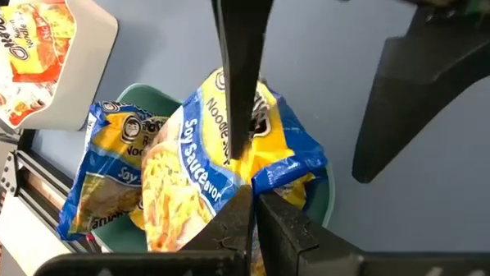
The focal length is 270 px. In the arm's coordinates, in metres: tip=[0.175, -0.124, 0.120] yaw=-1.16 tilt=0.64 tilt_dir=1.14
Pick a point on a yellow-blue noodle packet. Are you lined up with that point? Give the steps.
Yellow-blue noodle packet: pixel (123, 128)
Where the gripper would land if it went straight down: (310, 188)
Offset right in the image ≈ -0.114 m
Offset up in the image ≈ 0.044 m
Image right, in the arm's axes = (cos(yaw), sin(yaw)) = (cos(-1.16), sin(-1.16)) = (0.399, -0.917)
Image up, in the arm's axes = (-sin(yaw), cos(yaw)) = (0.917, 0.399)
Move = offset right × image right + offset up × image up = -0.114 × (0.399, -0.917) + 0.044 × (0.917, 0.399) = (-0.005, 0.122) m
New position = tip + move = (0.175, -0.124) + (-0.005, 0.122) = (0.170, -0.002) m
Length of the move = √((-0.005)² + 0.122²) = 0.122 m
Lined up (within 0.02 m)? 0.122 ≥ 0.02, so no
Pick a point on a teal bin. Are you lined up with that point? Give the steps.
Teal bin: pixel (119, 235)
Where the gripper would land if it went straight down: (310, 188)
Offset right in the image ≈ -0.163 m
Offset up in the image ≈ -0.044 m
Image right, in the arm's axes = (cos(yaw), sin(yaw)) = (cos(-1.16), sin(-1.16)) = (0.399, -0.917)
Image up, in the arm's axes = (-sin(yaw), cos(yaw)) = (0.917, 0.399)
Move = offset right × image right + offset up × image up = -0.163 × (0.399, -0.917) + (-0.044) × (0.917, 0.399) = (-0.105, 0.132) m
New position = tip + move = (0.175, -0.124) + (-0.105, 0.132) = (0.070, 0.008) m
Length of the move = √((-0.105)² + 0.132²) = 0.169 m
Lined up (within 0.02 m)? 0.169 ≥ 0.02, so no
